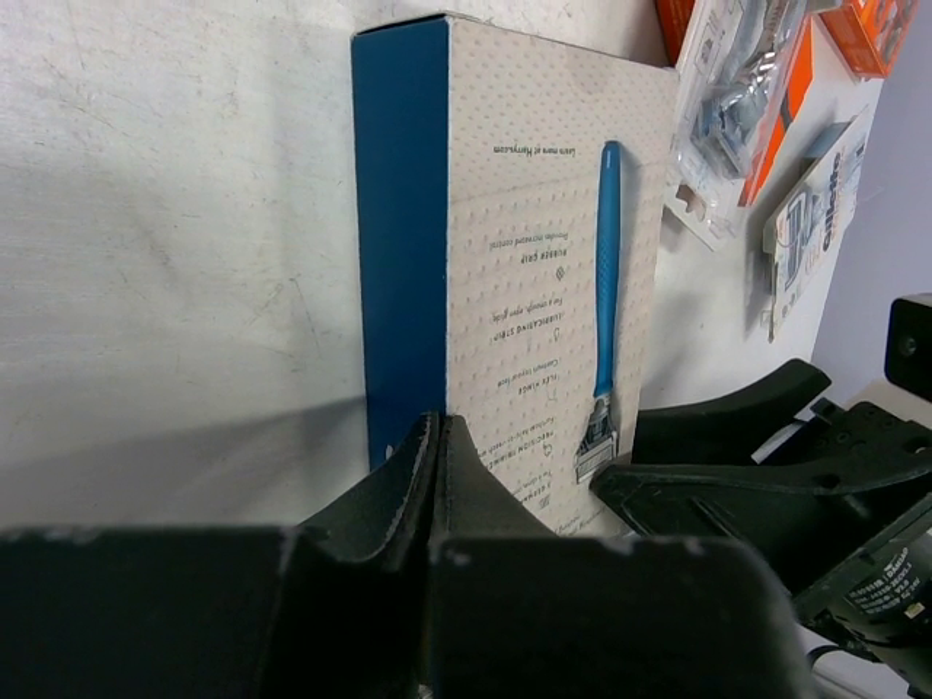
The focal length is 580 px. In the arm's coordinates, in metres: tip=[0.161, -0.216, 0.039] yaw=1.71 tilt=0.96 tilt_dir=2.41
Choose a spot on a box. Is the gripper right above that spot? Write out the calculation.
Box: pixel (487, 124)
Where the gripper would land: (390, 399)
Gap right in the picture ≈ 0.013 m
Gap up in the picture ≈ 0.072 m
Picture right, in the arm's axes = (cos(yaw), sin(yaw)) = (cos(1.71), sin(1.71)) = (-0.139, 0.990)
Picture up, in the arm's axes = (-sin(yaw), cos(yaw)) = (-0.990, -0.139)
Move = gap right × picture right + gap up × picture up = 0.013 × (-0.139, 0.990) + 0.072 × (-0.990, -0.139) = (-0.073, 0.003) m
Goal = tip + move = (0.161, -0.216) + (-0.073, 0.003) = (0.088, -0.213) m
Length of the move = √((-0.073)² + 0.003²) = 0.073 m
Lined up (within 0.02 m)? 0.073 ≥ 0.02, so no
